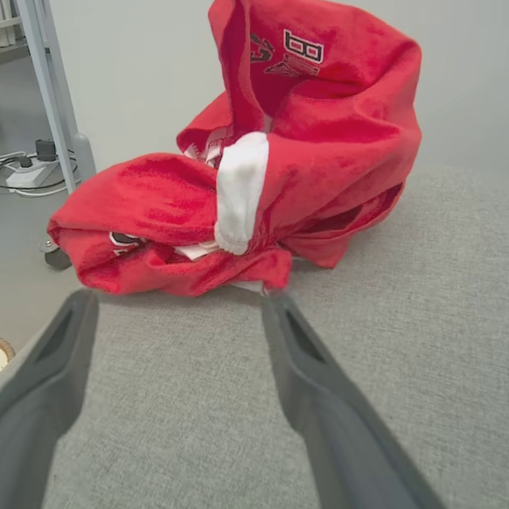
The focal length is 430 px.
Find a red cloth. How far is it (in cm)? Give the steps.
Pixel: (320, 66)
Endpoints: (164, 290), (369, 14)
Size in the image = √((369 − 164)² + (290 − 14)²) = 344 px
Physical size ≈ 20.4 cm
Depth = focal length × physical size ÷ size in the image = 430 × 20.4 ÷ 344 = 25.5 cm
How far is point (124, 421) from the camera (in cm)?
21.1
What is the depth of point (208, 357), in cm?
23.3
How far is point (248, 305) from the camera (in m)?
0.261
